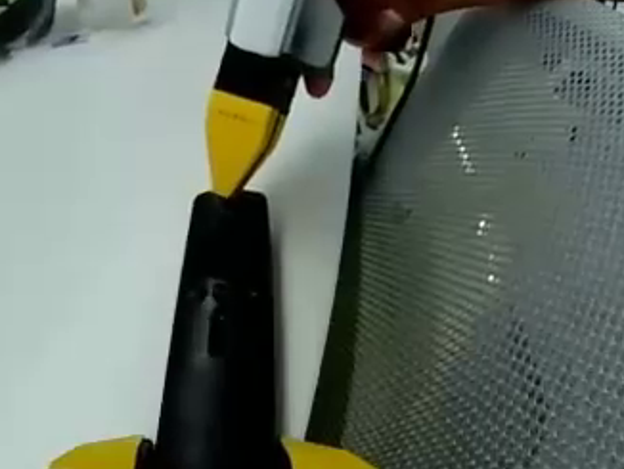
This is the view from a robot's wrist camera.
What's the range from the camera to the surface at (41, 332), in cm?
Maybe 14.2 centimeters.
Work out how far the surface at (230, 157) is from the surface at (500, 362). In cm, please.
Around 13.1 centimeters, point to point.
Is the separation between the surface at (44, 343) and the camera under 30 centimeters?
yes
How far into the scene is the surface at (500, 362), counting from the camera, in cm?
11.9 centimeters from the camera.
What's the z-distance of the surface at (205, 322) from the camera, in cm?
Approximately 12.5 centimeters.
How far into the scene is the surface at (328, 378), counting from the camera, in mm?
The surface at (328, 378) sits about 164 millimeters away.
